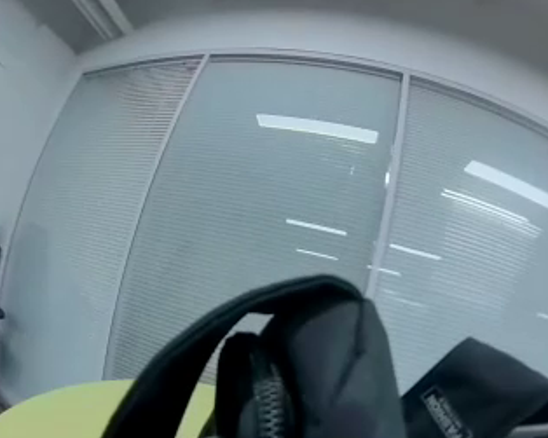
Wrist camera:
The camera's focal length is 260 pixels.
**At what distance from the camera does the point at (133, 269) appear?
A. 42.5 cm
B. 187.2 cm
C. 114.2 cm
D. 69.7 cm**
C. 114.2 cm

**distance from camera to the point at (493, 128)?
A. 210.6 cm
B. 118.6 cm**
B. 118.6 cm

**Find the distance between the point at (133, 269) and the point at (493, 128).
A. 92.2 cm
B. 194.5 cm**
B. 194.5 cm

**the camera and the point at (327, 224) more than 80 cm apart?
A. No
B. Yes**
B. Yes

